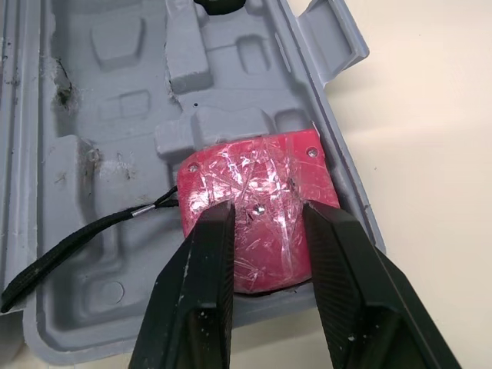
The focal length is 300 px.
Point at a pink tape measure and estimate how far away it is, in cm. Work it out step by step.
Location: (254, 177)
Opposite edges: (245, 139), (275, 289)
Size in pixels = √((275 − 245)² + (289 − 139)²) = 153 px
Physical size ≈ 5.5 cm
Distance from the camera = focal length × physical size ÷ size in pixels = 300 × 5.5 ÷ 153 = 10.8 cm
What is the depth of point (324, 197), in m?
0.11
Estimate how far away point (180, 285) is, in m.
0.06
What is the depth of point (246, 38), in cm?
15.2
